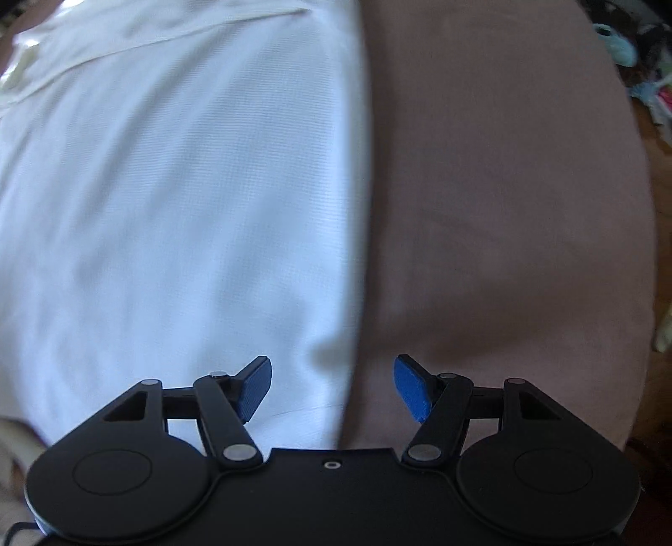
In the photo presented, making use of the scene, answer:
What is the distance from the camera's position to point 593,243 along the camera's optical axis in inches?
6.47

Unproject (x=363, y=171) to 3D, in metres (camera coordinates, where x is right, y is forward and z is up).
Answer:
(0.019, 0.168, 0.068)

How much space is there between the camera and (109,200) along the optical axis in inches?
7.06

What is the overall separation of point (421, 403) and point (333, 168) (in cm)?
13.1

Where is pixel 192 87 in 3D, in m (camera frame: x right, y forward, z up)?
(-0.096, 0.170, 0.143)

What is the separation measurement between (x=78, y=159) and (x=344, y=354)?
26.2 cm

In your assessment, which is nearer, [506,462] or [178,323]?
[506,462]

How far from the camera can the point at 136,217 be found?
0.179m

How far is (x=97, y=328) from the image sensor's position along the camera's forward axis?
18.6cm

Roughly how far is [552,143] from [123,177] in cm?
30.8

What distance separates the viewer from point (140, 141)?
6.90 inches

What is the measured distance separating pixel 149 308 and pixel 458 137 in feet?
0.744

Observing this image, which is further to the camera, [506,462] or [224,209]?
[224,209]

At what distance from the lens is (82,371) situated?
19.0cm

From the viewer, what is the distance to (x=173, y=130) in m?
0.173

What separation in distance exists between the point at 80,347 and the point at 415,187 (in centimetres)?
26.9

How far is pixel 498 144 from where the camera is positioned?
166 mm

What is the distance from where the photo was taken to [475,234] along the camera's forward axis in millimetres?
170

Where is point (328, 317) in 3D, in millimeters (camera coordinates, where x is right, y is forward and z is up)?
(-1, 175, -14)

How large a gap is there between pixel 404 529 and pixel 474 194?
0.586ft

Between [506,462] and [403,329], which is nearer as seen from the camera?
[506,462]
